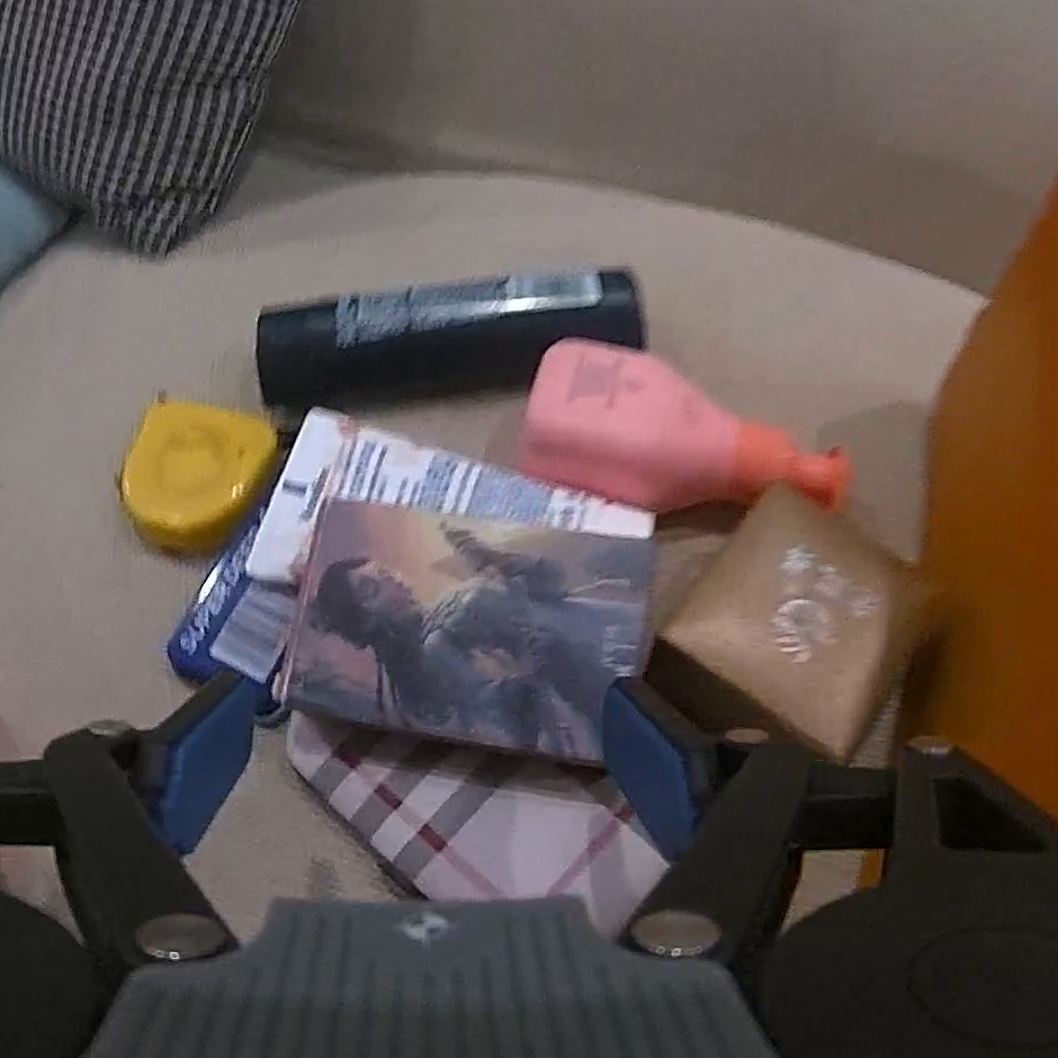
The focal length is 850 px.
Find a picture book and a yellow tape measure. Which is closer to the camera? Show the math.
Picture book: at (463, 635), depth ≈ 19.9 cm
Yellow tape measure: at (193, 472), depth ≈ 26.9 cm
Depths: 19.9 < 26.9
Answer: picture book
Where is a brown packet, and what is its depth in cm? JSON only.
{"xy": [795, 624], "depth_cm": 18.8}
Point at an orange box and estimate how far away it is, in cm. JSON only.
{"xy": [1031, 455], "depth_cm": 16.7}
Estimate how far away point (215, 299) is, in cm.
33.7
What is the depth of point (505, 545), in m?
0.206
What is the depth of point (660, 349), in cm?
28.9
